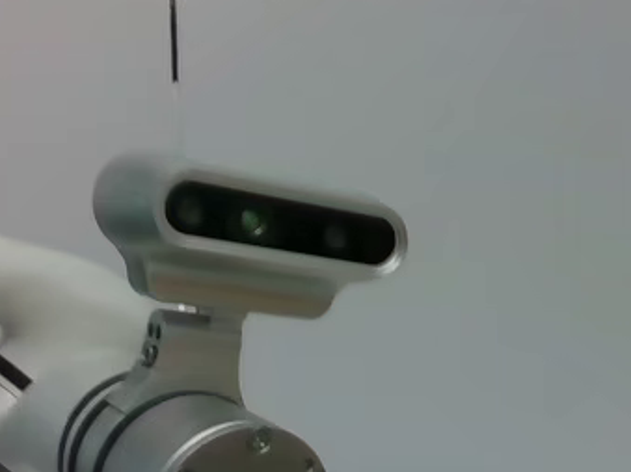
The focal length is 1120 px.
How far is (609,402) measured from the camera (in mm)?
868

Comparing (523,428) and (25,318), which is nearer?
(25,318)

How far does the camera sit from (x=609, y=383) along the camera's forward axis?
2.846ft

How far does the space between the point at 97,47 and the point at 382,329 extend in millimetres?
280

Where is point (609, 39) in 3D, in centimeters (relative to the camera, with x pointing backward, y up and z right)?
(-85.4, 15.0, 22.4)

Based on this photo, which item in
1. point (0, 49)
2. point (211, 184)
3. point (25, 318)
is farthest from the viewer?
point (0, 49)

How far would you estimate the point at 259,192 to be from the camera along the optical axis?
0.312m

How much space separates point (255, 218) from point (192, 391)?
7.7 cm

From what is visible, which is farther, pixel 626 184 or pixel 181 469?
pixel 626 184

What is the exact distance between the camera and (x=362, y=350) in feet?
2.751

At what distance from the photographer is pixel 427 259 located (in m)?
0.842

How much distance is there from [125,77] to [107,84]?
0.044 feet

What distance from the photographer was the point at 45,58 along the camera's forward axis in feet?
2.597

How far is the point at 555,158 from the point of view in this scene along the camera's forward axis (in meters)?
0.852

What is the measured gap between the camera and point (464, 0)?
836 mm

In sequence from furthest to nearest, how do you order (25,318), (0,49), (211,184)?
(0,49) > (25,318) > (211,184)

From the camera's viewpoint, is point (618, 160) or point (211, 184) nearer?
point (211, 184)

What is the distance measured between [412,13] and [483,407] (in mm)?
300

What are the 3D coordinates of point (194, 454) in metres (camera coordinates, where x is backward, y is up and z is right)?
(-0.319, -0.061, -0.034)

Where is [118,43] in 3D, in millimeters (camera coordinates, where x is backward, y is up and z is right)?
(-799, 130, -132)

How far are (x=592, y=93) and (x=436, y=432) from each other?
0.286 meters

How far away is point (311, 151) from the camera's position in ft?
2.705

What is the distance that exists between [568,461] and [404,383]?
0.149m
